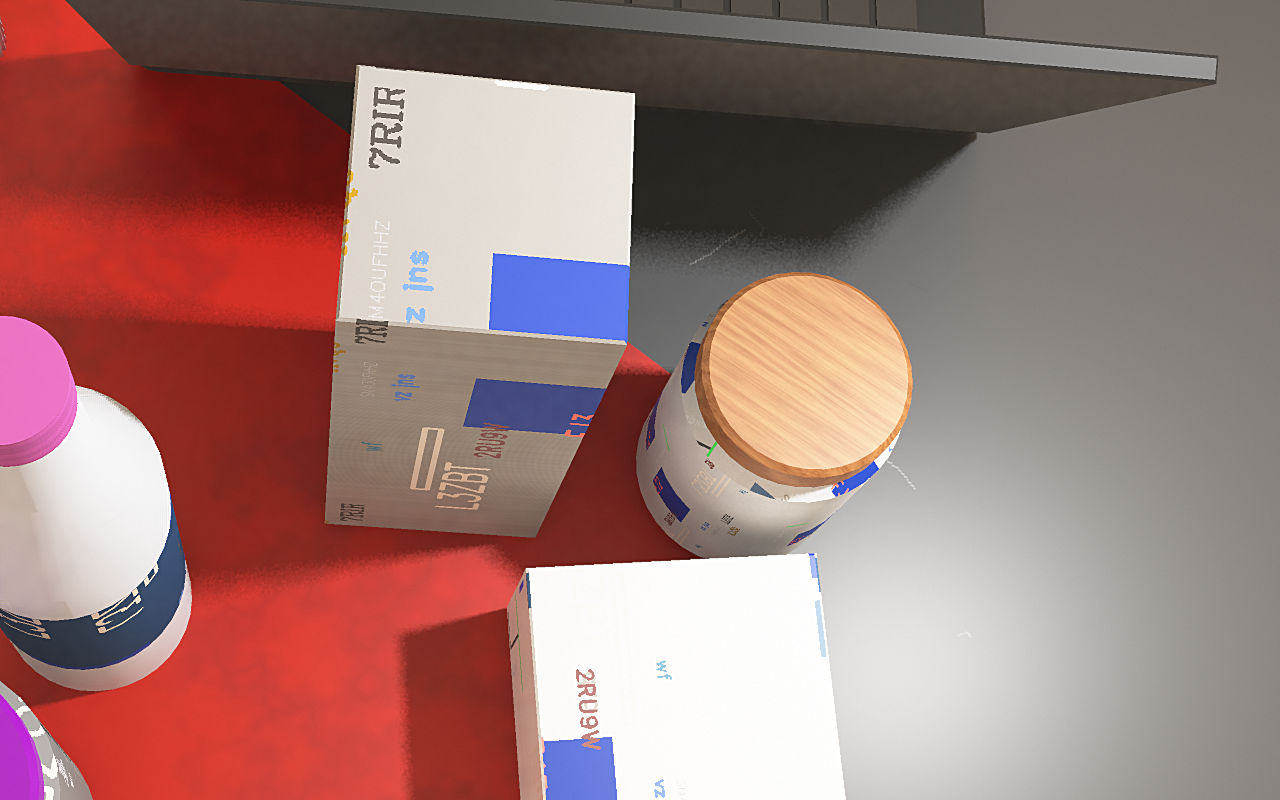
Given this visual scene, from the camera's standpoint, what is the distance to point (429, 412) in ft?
1.784

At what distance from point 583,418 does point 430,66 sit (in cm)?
15.7

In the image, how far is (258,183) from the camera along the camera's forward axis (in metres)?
0.699

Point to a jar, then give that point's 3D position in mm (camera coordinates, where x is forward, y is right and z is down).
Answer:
(774, 417), at (585, 40, 5)

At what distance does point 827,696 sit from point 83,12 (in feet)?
0.995

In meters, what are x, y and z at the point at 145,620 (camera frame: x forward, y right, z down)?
(0.574, -0.145, 0.065)

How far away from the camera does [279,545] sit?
0.660 meters

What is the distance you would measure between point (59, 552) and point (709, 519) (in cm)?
22.5

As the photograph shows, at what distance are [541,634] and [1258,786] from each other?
273 mm

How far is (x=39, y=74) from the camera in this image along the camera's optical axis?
69.8 centimetres

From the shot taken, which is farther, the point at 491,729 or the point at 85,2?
the point at 491,729

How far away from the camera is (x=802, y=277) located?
600 millimetres

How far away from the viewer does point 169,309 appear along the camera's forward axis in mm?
679

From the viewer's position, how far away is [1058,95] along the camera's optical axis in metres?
0.606

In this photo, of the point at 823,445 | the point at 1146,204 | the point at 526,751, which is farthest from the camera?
the point at 1146,204

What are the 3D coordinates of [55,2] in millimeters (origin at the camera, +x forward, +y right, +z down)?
(708, -212, -144)

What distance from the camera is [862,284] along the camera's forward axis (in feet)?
2.387

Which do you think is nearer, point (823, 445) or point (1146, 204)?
point (823, 445)
